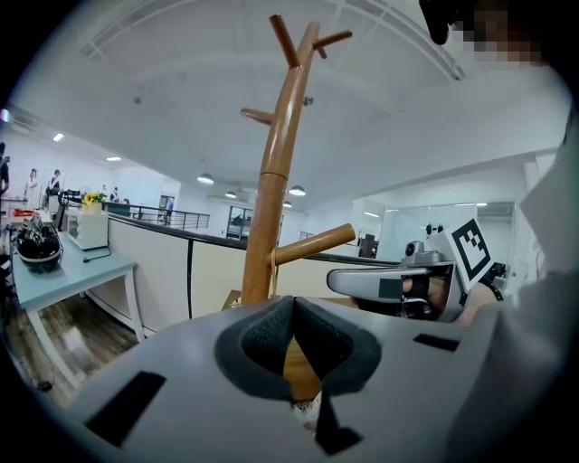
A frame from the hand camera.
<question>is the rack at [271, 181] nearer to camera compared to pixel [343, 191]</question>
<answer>Yep.</answer>
